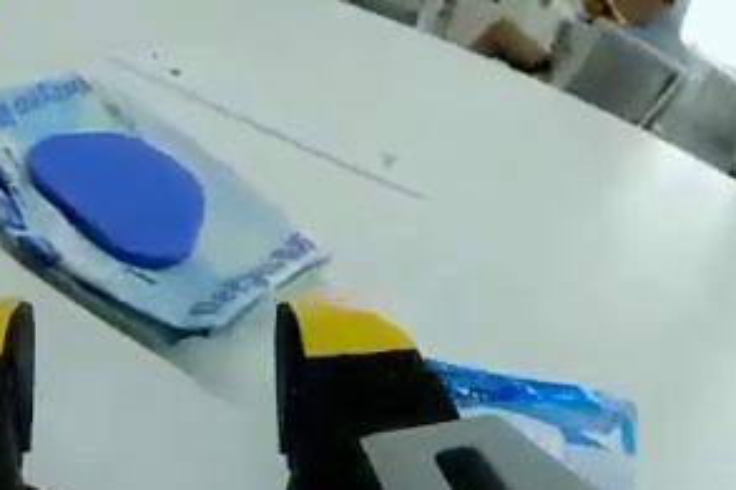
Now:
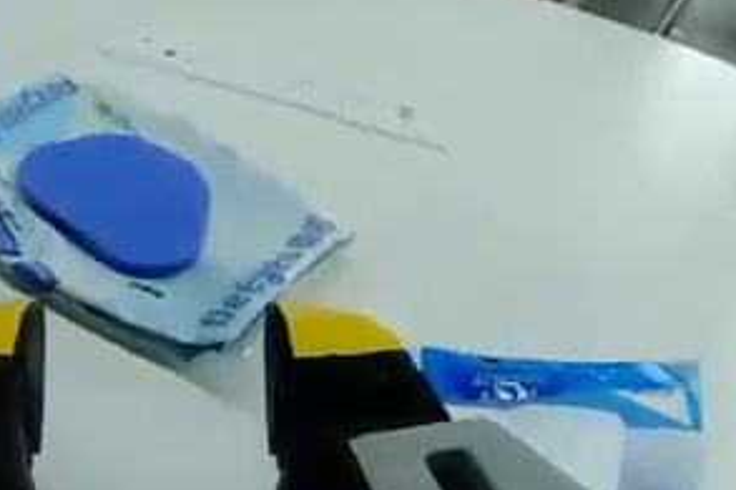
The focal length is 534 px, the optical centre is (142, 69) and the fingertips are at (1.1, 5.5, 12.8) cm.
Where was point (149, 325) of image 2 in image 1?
[142, 307]
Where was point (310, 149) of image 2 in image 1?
[297, 178]
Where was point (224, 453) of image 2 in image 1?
[202, 434]
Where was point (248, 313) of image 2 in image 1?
[234, 308]
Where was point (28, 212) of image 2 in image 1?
[35, 192]
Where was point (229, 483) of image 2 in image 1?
[204, 461]
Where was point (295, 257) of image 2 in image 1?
[278, 267]
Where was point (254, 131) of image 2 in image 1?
[249, 154]
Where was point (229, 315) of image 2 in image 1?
[217, 306]
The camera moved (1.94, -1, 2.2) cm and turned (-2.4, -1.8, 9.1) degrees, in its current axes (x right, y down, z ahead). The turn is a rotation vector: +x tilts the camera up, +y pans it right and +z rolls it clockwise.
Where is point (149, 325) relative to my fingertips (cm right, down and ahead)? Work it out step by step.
Same point in image 1: (142, 307)
Lens distortion: too large to triangulate
Depth by eye ≈ 18.9 cm
Right of the camera ≈ 0.3 cm
Down from the camera ≈ 9.9 cm
From the fingertips = (right, down, depth) − fingertips = (0.3, 9.9, 18.9) − (1.1, 5.5, 12.8) = (-0.8, 4.4, 6.1) cm
Is that point where the fingertips would close? no
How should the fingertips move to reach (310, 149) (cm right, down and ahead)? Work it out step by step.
Same point in image 1: (297, 178)
Lens distortion: small
Without the rotation = (297, 178) rotated by (2.4, 1.8, -9.1) degrees = (328, 129)
Shift in y = 129 − 149 = -20 px
Pixels from centre = 129 − 69 = 60 px
Depth = (focal length × move down − pixels from centre × move ahead) / shift = (534 × (-1) − 60 × 2.2) / (-20) = (-534 − 132) / (-20) = -666 / (-20) = 33.3 cm
Right of the camera ≈ 10.9 cm
Down from the camera ≈ 5.2 cm
From the fingertips = (right, down, depth) − fingertips = (10.9, 5.2, 33.3) − (1.1, 5.5, 12.8) = (9.8, -0.3, 20.5) cm
Is that point where the fingertips would close? no
